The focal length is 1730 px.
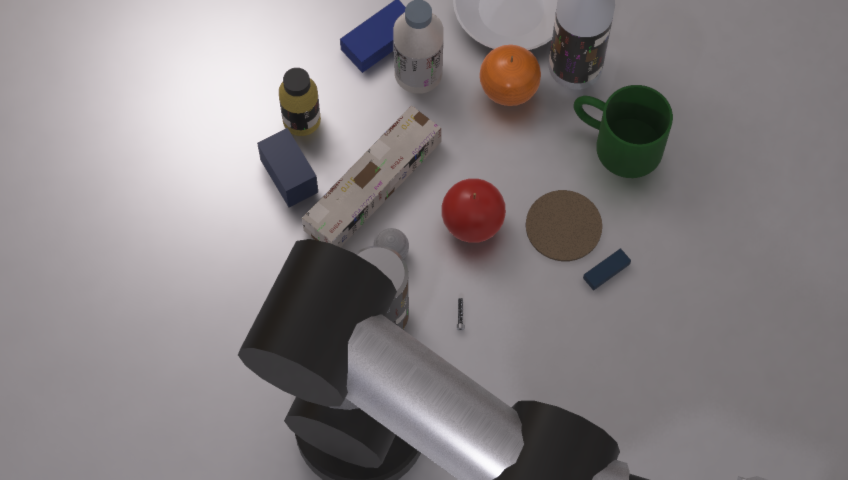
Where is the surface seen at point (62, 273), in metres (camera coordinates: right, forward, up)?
(-0.404, 1.927, -0.037)

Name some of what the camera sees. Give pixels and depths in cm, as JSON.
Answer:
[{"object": "bottle", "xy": [418, 48], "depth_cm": 192.7}, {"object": "block", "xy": [372, 37], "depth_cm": 201.8}]

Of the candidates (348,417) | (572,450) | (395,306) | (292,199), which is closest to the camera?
(572,450)

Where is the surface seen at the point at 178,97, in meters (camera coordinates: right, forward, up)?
(-0.287, 2.016, 0.166)

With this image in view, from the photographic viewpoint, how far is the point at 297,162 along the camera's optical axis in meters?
1.93

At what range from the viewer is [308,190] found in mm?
1949

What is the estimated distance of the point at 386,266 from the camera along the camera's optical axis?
180.0 centimetres

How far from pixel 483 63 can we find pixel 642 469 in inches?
19.57

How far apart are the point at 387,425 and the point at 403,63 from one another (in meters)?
0.53

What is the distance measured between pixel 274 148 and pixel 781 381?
2.023 ft

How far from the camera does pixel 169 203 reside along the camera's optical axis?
1962 millimetres

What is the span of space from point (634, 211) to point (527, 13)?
0.924 ft

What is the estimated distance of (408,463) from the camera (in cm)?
181.0

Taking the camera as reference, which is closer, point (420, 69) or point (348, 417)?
point (348, 417)

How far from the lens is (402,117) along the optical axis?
6.448 ft

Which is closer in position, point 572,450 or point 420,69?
point 572,450

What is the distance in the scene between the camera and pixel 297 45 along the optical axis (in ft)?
6.71

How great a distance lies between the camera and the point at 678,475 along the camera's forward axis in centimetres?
183.8
